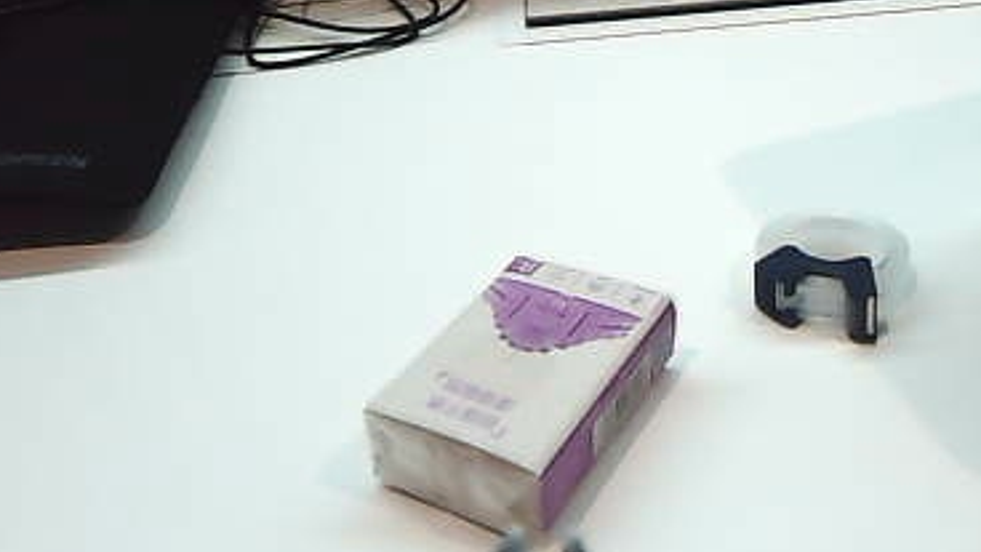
Given that the small black clip won't move, must the purple-and-white box at (518,396) go left or right to reach it?
right

The purple-and-white box at (518,396) is the goal: which vertical direction on screen gets the small black clip there?
down

For grasp planning: is the width of the purple-and-white box at (518,396) less than 3 centimeters?
no

